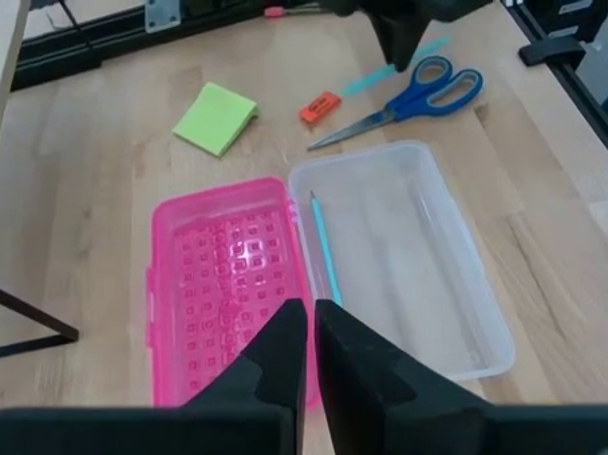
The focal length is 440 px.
How far is the small orange eraser at pixel [319, 107] from my fingertips?
16.1 inches

